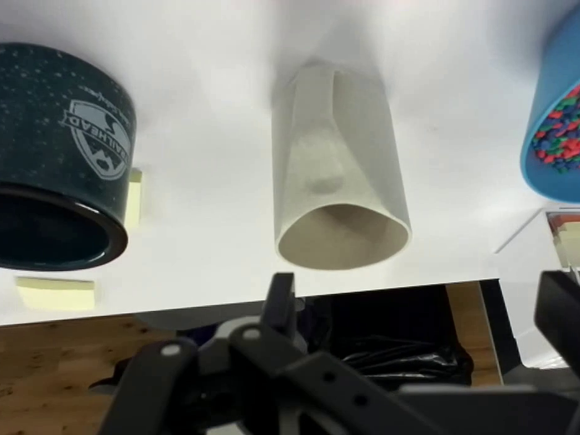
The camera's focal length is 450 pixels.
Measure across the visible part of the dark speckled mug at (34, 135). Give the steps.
Actual size ≈ 13.1 cm
Opposite edges: (34, 45), (34, 270)
Apparent size = 270 - 45 = 225 px
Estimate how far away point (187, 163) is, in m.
0.348
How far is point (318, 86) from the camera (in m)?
0.242
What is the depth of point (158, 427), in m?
0.084
